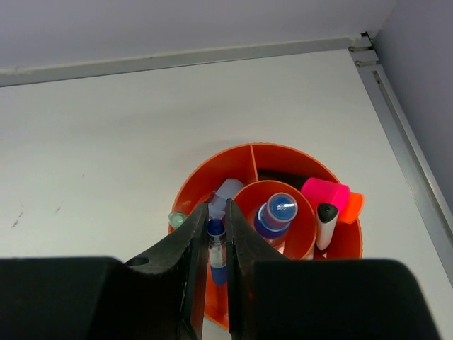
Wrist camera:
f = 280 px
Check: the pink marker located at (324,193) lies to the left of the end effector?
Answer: no
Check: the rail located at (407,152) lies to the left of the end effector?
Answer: no
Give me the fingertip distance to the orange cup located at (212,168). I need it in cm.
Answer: 9.4 cm
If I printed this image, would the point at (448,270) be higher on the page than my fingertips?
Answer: no
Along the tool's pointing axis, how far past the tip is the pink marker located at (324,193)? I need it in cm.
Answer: 3.8 cm
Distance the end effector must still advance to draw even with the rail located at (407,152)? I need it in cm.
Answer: 17.1 cm
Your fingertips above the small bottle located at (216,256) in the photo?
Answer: yes
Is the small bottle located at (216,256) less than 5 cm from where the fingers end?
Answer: yes
